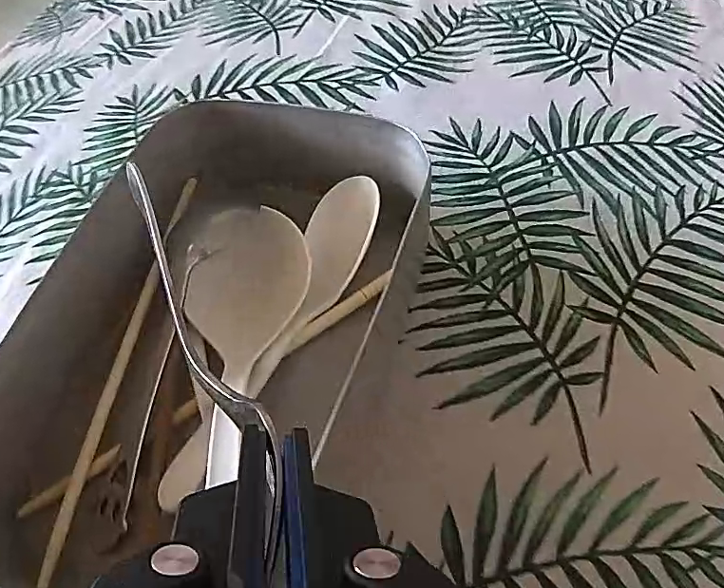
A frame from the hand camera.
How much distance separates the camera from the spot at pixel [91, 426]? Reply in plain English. Maybe 20.5 cm.
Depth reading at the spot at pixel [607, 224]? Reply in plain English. The spot at pixel [607, 224] sits about 25.5 cm away.
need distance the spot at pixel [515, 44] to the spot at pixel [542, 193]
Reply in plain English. My estimate is 13.5 cm.
